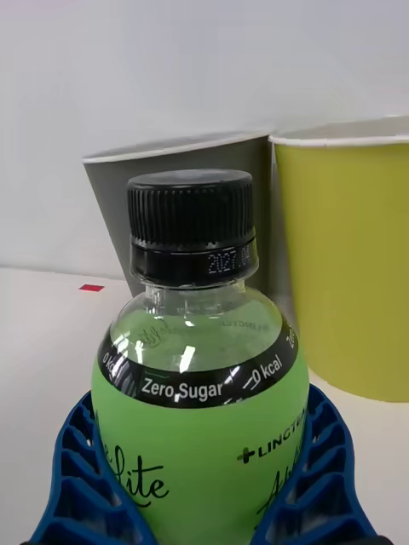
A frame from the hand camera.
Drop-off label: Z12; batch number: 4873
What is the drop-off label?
The drop-off label is Z12.

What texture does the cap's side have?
Fine vertical ridges

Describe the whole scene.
A clear bottle of bright green drink with a black cap is held between two blue gripper fingers. Behind it, a grey cup-shaped container and a yellow-green one stand on a white surface against a pale wall. A small red mark lies on the surface to the left.

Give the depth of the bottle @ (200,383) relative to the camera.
8.5 cm

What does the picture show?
A blue gripper holds a green zero-sugar drink bottle in front of a grey container and a yellow-green one.

